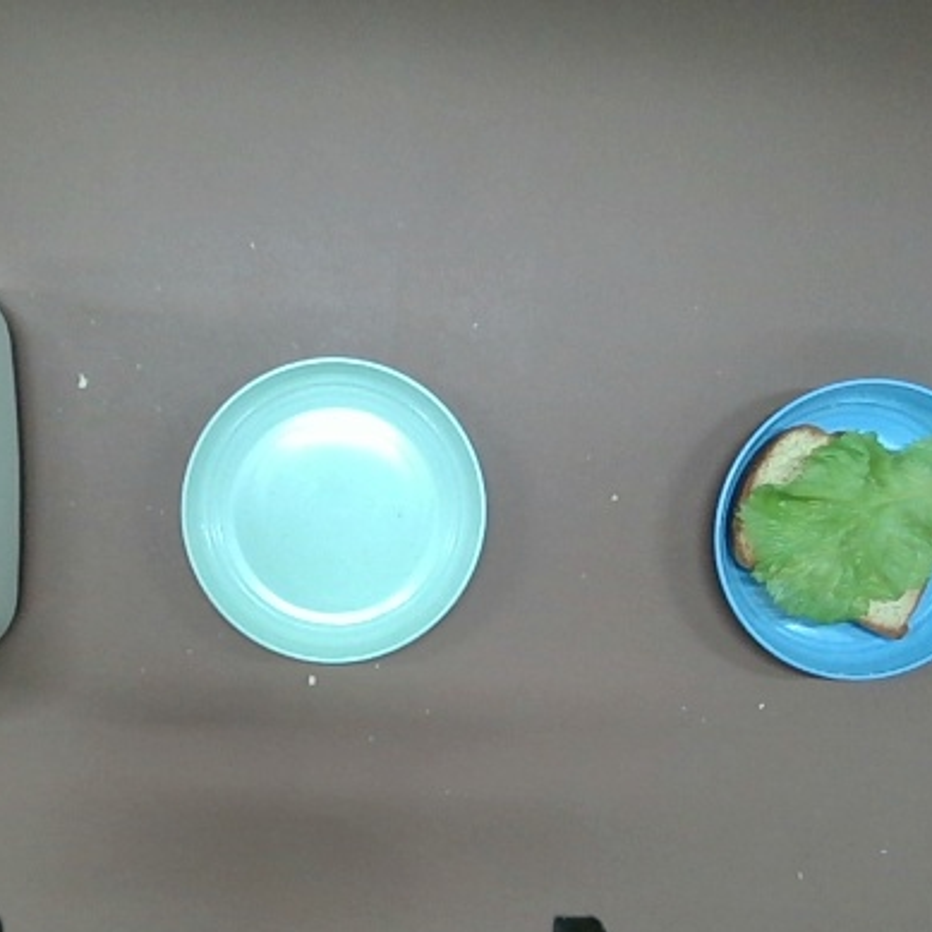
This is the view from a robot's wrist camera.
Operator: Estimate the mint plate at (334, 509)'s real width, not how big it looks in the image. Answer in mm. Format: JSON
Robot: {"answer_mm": 199}
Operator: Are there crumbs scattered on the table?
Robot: Yes, small pale crumbs are scattered on the table.
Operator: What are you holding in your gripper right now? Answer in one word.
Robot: Nothing
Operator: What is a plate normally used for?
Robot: A plate is normally used for holding and serving food.
